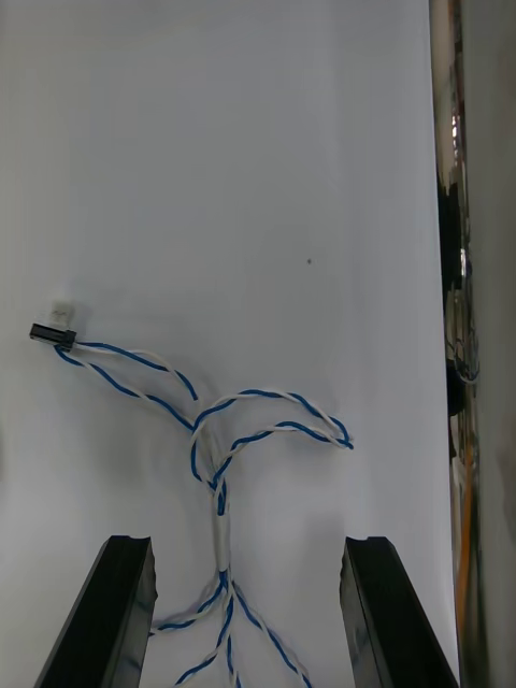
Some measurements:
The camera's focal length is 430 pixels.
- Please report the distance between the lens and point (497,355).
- 10 centimetres.
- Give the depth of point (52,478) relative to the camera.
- 12 centimetres.
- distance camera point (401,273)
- 11 centimetres.
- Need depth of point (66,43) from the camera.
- 10 centimetres.
